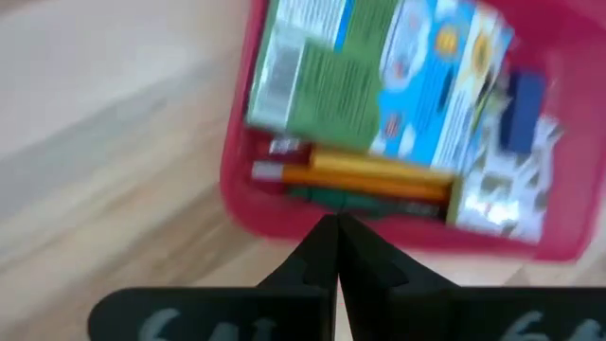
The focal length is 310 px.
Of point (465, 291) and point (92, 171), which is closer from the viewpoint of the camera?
point (465, 291)

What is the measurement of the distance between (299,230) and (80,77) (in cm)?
12.0

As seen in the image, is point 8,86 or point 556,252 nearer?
point 8,86

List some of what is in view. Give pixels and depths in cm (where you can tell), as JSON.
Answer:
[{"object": "green-blue carton", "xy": [380, 70]}, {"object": "dark green pen", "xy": [326, 197], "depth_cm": 15.8}]

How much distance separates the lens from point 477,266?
0.213m

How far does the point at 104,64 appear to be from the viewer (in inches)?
5.11

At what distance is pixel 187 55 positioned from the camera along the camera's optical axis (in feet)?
0.459

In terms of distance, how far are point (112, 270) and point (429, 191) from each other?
163mm

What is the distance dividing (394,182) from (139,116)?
127mm

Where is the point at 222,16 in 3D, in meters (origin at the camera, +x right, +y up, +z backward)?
(-0.039, 0.074, -0.143)

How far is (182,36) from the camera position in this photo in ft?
0.454

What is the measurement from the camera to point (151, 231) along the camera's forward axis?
0.142 m

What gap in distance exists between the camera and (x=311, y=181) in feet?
0.507

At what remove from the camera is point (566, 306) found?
3.5 centimetres

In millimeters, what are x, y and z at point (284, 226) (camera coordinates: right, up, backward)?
(-11, -27, -158)

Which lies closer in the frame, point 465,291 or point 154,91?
point 465,291

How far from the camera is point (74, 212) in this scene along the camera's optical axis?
0.132 meters

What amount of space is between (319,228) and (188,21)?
0.114 metres
